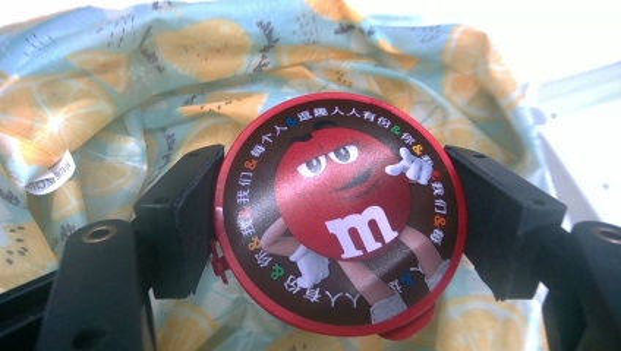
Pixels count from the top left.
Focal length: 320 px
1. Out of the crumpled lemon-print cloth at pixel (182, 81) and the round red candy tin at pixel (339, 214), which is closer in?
The round red candy tin is nearer.
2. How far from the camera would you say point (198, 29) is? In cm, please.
Roughly 14.1 centimeters from the viewpoint.
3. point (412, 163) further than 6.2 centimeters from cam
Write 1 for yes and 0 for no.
1
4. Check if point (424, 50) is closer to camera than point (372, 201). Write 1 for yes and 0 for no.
0
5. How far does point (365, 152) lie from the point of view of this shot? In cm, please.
Approximately 8.7 centimeters.
